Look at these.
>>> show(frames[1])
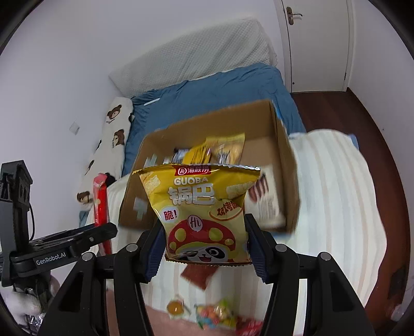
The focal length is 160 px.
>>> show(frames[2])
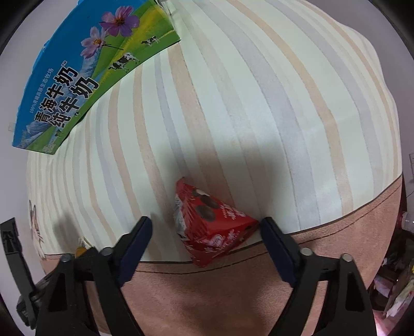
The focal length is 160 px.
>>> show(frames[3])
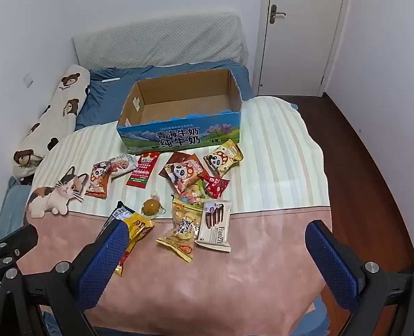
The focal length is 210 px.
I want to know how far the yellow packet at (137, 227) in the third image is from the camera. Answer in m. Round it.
approximately 0.47 m
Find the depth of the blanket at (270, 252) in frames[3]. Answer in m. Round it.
approximately 0.43 m
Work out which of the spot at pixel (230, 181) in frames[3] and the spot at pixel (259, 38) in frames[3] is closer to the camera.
the spot at pixel (230, 181) in frames[3]
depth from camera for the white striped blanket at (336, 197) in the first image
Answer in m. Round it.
approximately 0.23 m
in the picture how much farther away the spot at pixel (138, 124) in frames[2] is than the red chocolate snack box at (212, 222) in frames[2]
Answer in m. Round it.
approximately 0.04 m
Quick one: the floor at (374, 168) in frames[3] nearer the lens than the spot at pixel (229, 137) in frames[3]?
no
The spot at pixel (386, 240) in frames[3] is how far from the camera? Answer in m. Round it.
approximately 1.10 m
